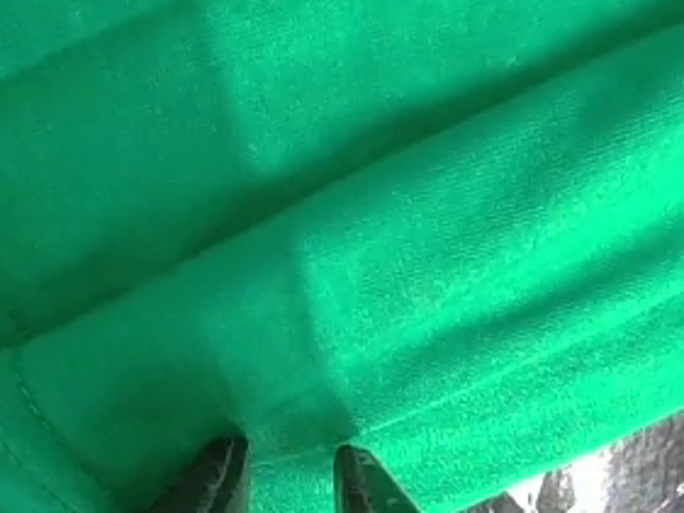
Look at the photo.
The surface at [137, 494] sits 13.2cm from the camera.
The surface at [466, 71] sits 12.5cm from the camera.
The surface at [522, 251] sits 13.4cm from the camera.
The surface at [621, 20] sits 12.9cm from the camera.
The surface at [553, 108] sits 12.8cm from the camera.
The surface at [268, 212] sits 12.5cm from the camera.
